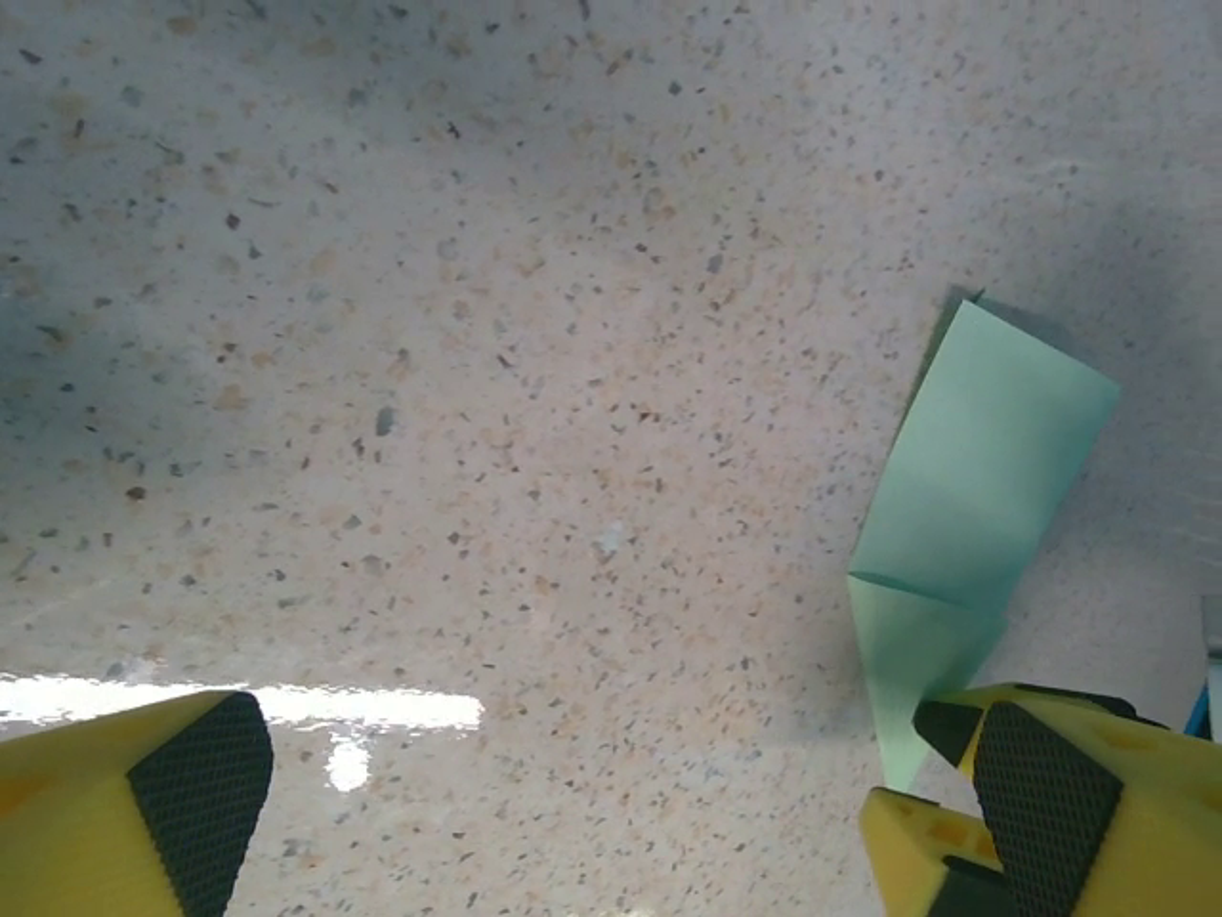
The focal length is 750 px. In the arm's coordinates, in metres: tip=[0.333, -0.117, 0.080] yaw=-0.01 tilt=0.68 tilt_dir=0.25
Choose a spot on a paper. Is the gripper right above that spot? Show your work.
Paper: pixel (982, 459)
Spot straight below the gripper: (404, 544)
Gap right in the picture ≈ 0.219 m
Gap up in the picture ≈ -0.025 m (measured in the arm's xy plane; from this camera angle, the point appears above the landing spot)
Picture right, in the arm's axes = (cos(yaw), sin(yaw)) = (cos(-0.01), sin(-0.01)) = (1.000, -0.010)
Picture up, in the arm's axes = (-sin(yaw), cos(yaw)) = (0.010, 1.000)
Move = gap right × picture right + gap up × picture up = 0.219 × (1.000, -0.010) + (-0.025) × (0.010, 1.000) = (0.219, -0.027) m
New position = tip + move = (0.333, -0.117) + (0.219, -0.027) = (0.552, -0.144) m
Length of the move = √(0.219² + (-0.027)²) = 0.221 m
Lined up (within 0.02 m)? 0.221 ≥ 0.02, so no
